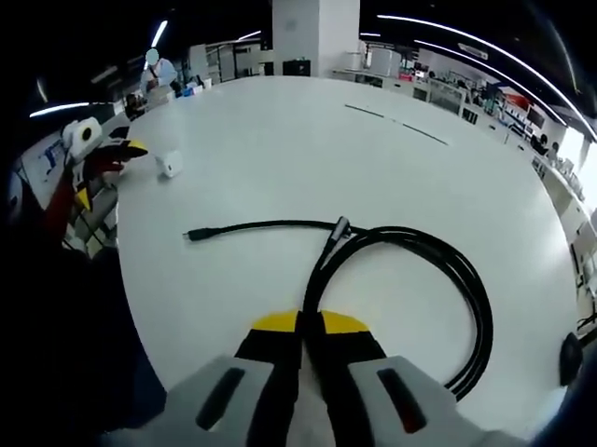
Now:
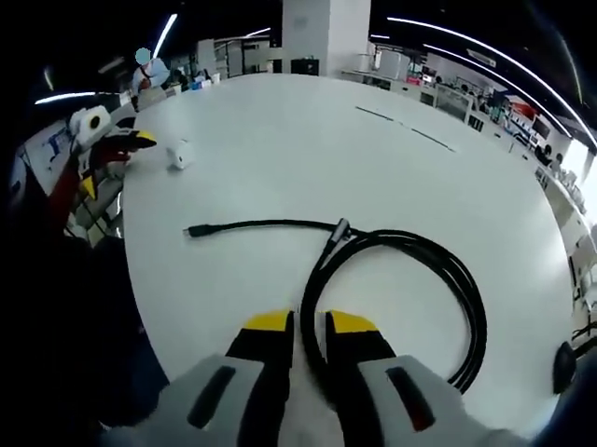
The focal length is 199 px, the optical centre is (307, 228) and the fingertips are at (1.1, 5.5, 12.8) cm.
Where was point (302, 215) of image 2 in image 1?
[300, 215]
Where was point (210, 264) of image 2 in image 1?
[208, 268]
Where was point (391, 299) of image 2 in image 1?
[391, 297]
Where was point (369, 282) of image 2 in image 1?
[368, 281]
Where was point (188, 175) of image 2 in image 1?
[180, 182]
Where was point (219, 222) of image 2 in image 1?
[218, 225]
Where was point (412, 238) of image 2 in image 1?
[414, 234]
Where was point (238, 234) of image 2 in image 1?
[236, 236]
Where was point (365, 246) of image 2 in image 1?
[366, 243]
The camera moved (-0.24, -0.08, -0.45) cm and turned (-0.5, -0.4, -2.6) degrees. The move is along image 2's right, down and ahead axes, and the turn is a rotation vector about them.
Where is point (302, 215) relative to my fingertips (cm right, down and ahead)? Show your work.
Match in image 1: (300, 215)
Lens distortion: small
Corrected for the turn = (300, 215) rotated by (0.5, 0.4, 2.6) degrees = (302, 213)
Disparity in y = 213 − 215 = -2 px, too small to triangulate
Depth by eye ≈ 18.8 cm
Right of the camera = (x − centre x) × depth / focal length = (302 − 307) × 18.8 / 199 = -0.5 cm
Down from the camera = (y − centre y) × depth / focal length = (215 − 228) × 18.8 / 199 = -1.2 cm
Offset = (right, down, depth) − fingertips = (-0.5, -1.2, 18.8) − (1.1, 5.5, 12.8) = (-1.6, -6.7, 6.0) cm
Between the fingers? no
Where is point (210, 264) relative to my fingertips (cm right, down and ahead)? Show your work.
Match in image 1: (208, 268)
Lens distortion: small
Corrected for the turn = (208, 268) rotated by (0.5, 0.4, 2.6) degrees = (208, 262)
Disparity in x = 208 − 210 = -2 px, too small to triangulate
Depth by eye ≈ 15.0 cm
Right of the camera ≈ -8.1 cm
Down from the camera ≈ 2.9 cm
Offset = (right, down, depth) − fingertips = (-8.1, 2.9, 15.0) − (1.1, 5.5, 12.8) = (-9.2, -2.6, 2.2) cm
Between the fingers? no
